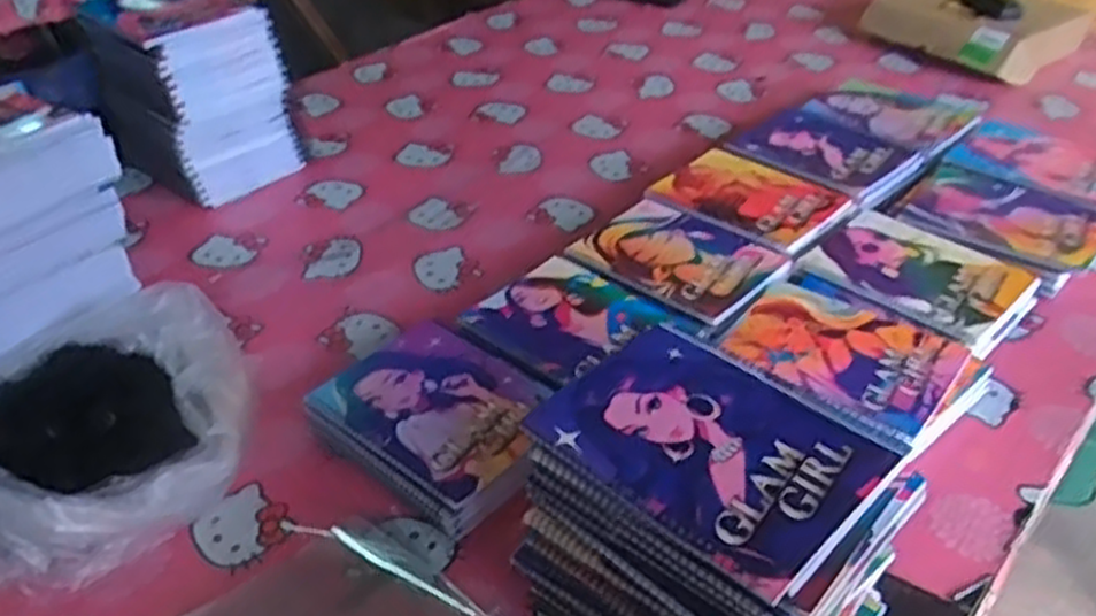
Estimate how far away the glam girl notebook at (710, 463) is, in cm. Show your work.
Edges: (597, 365), (834, 530)
Physical span ≈ 18.6 cm
Span in the image = √((834 − 597)² + (530 − 365)²) = 289 px
Focal length ≈ 900 px
Depth = focal length × physical span ÷ span in the image = 900 × 18.6 ÷ 289 = 57.9 cm
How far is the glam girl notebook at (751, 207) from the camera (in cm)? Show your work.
Edges: (647, 190), (854, 209)
Physical span ≈ 24.7 cm
Span in the image = √((854 − 647)² + (209 − 190)²) = 208 px
Depth = focal length × physical span ÷ span in the image = 900 × 24.7 ÷ 208 = 106.9 cm
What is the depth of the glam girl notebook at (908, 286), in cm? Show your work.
Edges: (826, 234), (1010, 323)
Physical span ≈ 21.4 cm
Span in the image = √((1010 − 826)² + (323 − 234)²) = 204 px
Depth = focal length × physical span ÷ span in the image = 900 × 21.4 ÷ 204 = 94.4 cm
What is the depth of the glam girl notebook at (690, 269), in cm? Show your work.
Edges: (564, 252), (789, 266)
Physical span ≈ 24.5 cm
Span in the image = √((789 − 564)² + (266 − 252)²) = 225 px
Depth = focal length × physical span ÷ span in the image = 900 × 24.5 ÷ 225 = 98.0 cm
